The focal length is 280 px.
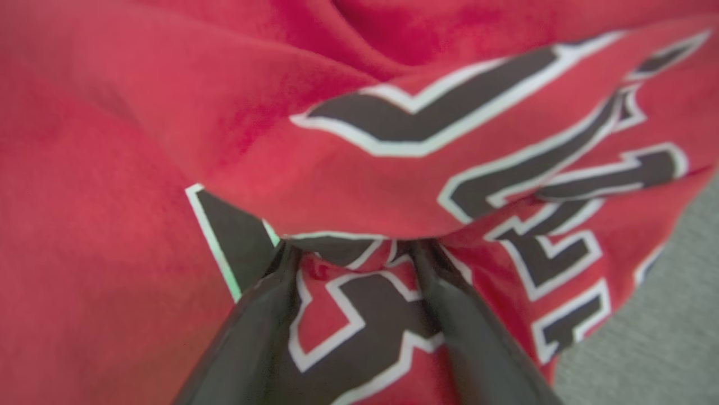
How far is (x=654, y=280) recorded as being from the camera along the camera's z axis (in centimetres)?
7.2

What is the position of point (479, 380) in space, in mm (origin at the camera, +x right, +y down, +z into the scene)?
(26, 41, 58)

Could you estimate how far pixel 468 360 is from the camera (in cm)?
6.3

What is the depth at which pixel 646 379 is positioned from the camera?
68mm

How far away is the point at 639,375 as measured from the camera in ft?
0.222

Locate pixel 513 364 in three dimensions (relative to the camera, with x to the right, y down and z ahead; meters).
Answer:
(0.032, 0.036, 0.056)

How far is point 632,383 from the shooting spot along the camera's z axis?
67mm

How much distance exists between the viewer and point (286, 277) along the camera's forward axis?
0.253 feet

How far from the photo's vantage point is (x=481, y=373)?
0.059m

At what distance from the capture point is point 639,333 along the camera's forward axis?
0.069 meters

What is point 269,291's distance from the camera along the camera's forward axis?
0.237 feet
